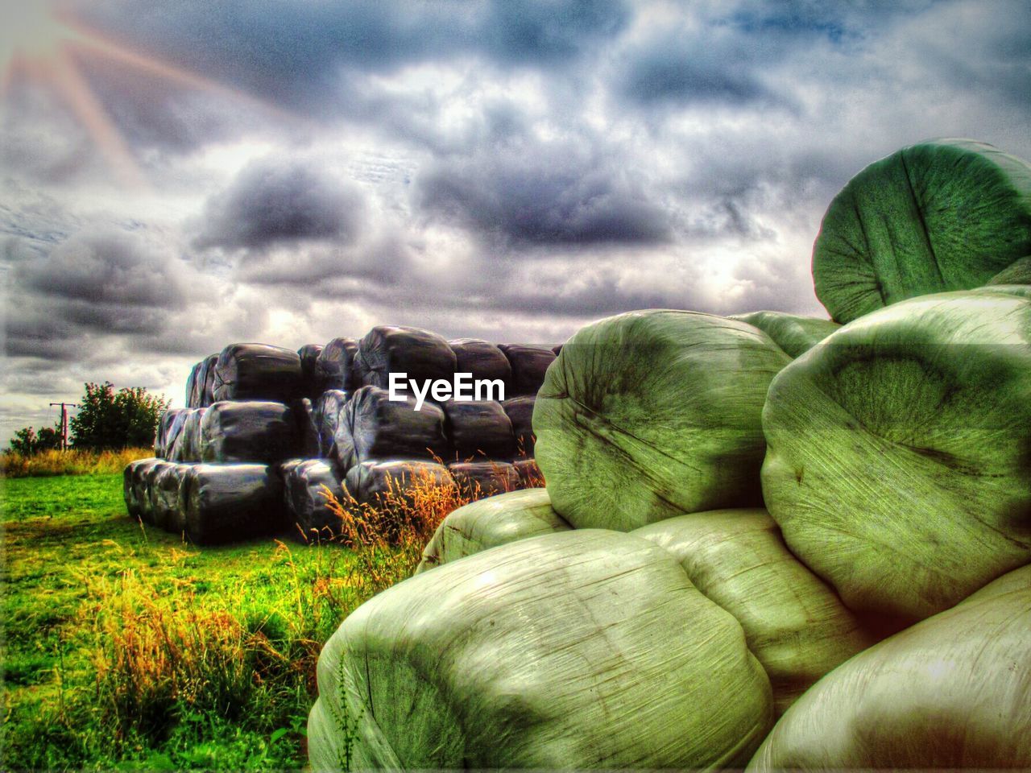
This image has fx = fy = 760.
Side to side, the width of the green plastic wrap @ (x=655, y=419) is about 1.2 m.
The green plastic wrap @ (x=655, y=419) has a depth from the camera of 4.2 m.
